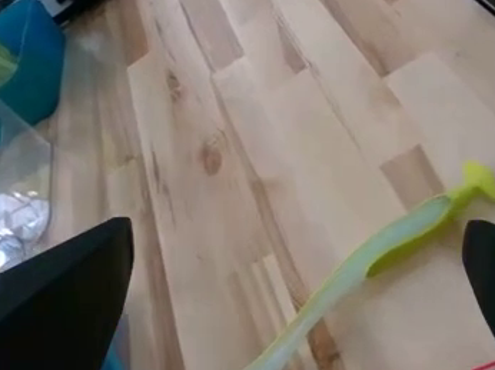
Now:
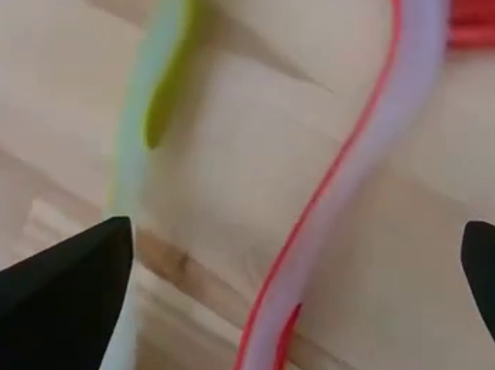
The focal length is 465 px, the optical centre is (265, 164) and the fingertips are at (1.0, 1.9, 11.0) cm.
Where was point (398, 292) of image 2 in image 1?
out of view
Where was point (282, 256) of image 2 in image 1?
out of view
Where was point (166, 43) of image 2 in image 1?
[417, 227]
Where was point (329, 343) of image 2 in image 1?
out of view
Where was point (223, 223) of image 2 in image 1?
[377, 356]
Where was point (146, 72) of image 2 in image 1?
[394, 234]
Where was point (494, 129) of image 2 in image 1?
out of view
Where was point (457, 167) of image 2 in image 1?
out of view
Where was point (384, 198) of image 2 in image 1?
out of view
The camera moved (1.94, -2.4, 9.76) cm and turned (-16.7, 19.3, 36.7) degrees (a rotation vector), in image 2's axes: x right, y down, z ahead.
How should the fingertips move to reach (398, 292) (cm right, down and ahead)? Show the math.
Same point in image 1: out of view, so can't triangulate
Depth ≈ 17.5 cm
Right of the camera = (x − centre x) × depth / focal length = (398 − 265) × 17.5 / 465 = 5.0 cm
Down from the camera = (y − centre y) × depth / focal length = (292 − 164) × 17.5 / 465 = 4.8 cm
Offset = (right, down, depth) − fingertips = (5.0, 4.8, 17.5) − (1.0, 1.9, 11.0) = (4.0, 2.9, 6.5) cm
Between the fingers? no
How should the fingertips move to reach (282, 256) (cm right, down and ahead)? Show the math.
Same point in image 1: out of view, so can't triangulate
Depth ≈ 18.6 cm
Right of the camera = (x − centre x) × depth / focal length = (282 − 265) × 18.6 / 465 = 0.7 cm
Down from the camera = (y − centre y) × depth / focal length = (256 − 164) × 18.6 / 465 = 3.7 cm
Offset = (right, down, depth) − fingertips = (0.7, 3.7, 18.6) − (1.0, 1.9, 11.0) = (-0.3, 1.8, 7.6) cm
Between the fingers? no
